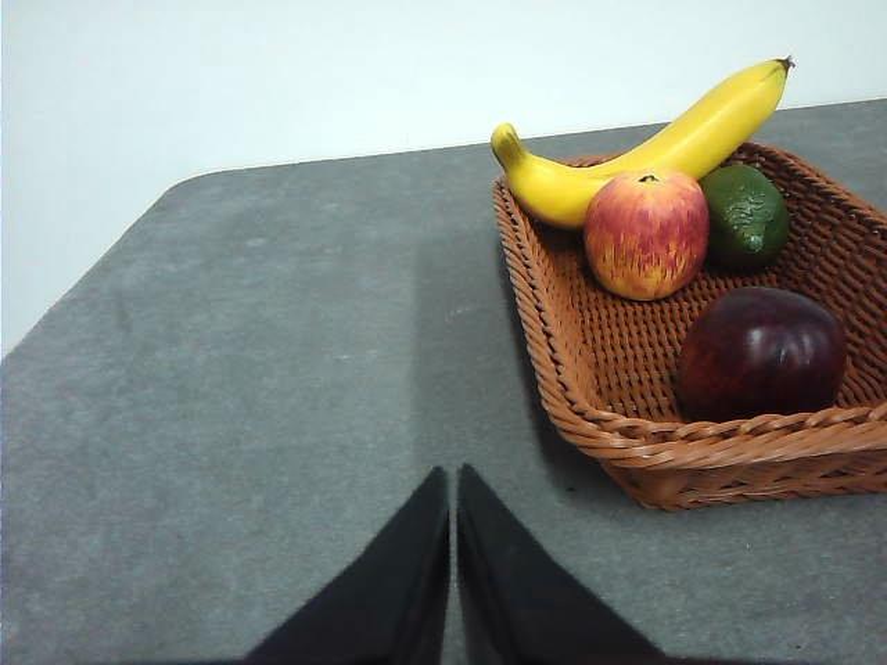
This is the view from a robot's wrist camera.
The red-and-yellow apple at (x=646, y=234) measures 6.7 cm across.
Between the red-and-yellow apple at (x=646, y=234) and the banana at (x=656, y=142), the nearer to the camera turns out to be the red-and-yellow apple.
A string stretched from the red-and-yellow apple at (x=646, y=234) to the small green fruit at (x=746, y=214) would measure 6.6 cm.
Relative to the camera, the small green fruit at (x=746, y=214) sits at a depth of 35.7 cm.
